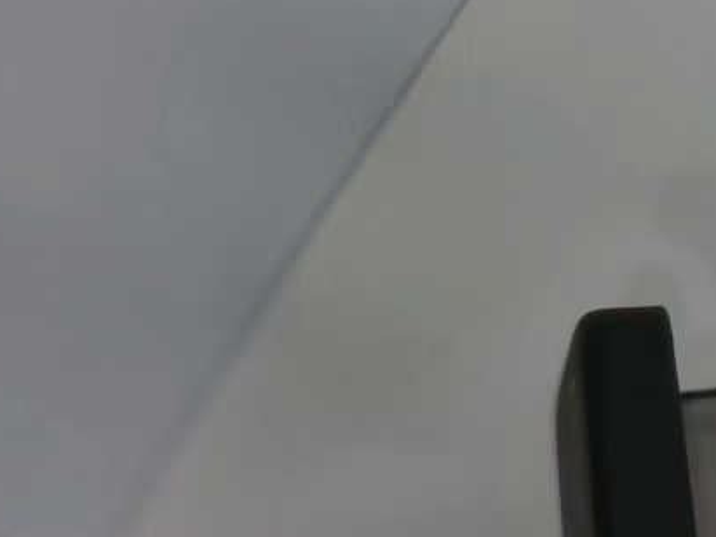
depth of the spot at (187,81): 43.5 cm
the spot at (412,47) depth (from camera): 53.0 cm
the spot at (284,140) depth (from camera): 49.2 cm
